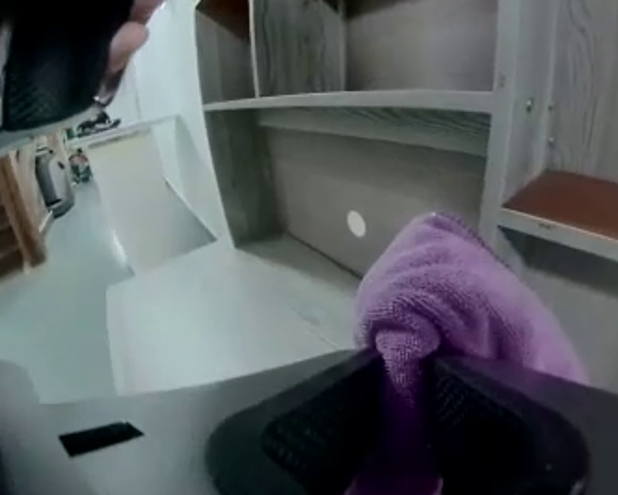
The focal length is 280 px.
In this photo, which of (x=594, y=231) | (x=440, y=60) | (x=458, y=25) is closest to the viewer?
(x=594, y=231)

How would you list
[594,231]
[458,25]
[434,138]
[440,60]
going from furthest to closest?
[434,138] > [440,60] > [458,25] > [594,231]

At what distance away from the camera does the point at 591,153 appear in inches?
5.95

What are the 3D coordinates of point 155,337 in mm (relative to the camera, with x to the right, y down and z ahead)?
(-292, 168, 530)

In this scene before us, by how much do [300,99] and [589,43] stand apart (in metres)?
0.27

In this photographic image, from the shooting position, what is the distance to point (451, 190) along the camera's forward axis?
0.30m

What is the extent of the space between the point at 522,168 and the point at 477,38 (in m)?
0.16

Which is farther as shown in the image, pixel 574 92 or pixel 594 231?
pixel 574 92

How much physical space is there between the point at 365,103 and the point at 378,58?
188mm

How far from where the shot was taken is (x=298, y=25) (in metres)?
0.31

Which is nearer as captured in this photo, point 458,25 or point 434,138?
point 458,25

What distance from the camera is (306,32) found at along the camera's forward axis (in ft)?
1.04

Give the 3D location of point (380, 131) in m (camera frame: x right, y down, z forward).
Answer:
(0.092, -0.160, 0.355)

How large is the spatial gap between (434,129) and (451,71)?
0.07 metres

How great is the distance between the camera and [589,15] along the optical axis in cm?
10.0

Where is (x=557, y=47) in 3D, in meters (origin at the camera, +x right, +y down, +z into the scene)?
(0.183, -0.159, 0.126)

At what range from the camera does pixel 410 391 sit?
0.331 feet

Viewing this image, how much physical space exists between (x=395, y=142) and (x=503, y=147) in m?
0.24

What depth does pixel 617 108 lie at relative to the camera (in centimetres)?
11.7

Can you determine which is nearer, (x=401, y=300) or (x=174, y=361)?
(x=401, y=300)

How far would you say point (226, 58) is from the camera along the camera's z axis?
0.53 metres

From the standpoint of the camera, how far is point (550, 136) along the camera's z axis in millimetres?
173

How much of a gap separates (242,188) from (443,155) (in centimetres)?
50.2
